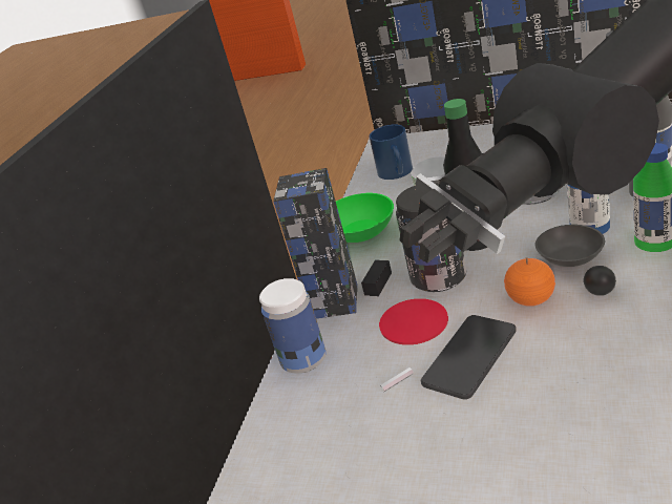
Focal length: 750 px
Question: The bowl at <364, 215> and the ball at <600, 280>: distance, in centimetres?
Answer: approximately 44.5 cm

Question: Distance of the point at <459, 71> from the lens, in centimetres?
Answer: approximately 155.0 cm

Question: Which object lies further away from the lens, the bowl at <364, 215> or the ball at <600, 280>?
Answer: the bowl

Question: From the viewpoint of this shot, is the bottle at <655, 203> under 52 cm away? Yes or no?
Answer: no

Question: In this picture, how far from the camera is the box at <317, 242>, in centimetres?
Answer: approximately 102.4 cm

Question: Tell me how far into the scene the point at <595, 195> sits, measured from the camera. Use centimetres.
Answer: approximately 107.8 cm

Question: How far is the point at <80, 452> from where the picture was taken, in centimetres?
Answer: approximately 105.3 cm

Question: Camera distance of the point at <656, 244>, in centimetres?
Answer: approximately 104.5 cm

